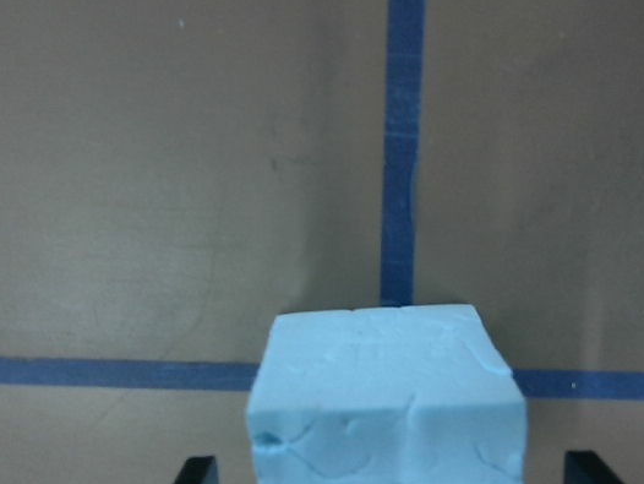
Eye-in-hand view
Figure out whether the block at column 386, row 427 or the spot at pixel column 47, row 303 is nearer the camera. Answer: the block at column 386, row 427
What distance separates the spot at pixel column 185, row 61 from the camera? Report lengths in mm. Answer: 160 mm
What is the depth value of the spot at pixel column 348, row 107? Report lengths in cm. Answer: 16.0 cm
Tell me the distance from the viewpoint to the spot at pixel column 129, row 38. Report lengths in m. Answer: 0.159 m
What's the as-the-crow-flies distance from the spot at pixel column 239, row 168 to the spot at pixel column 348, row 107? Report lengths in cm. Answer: 3.6 cm
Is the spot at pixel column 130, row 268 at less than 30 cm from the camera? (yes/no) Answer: yes
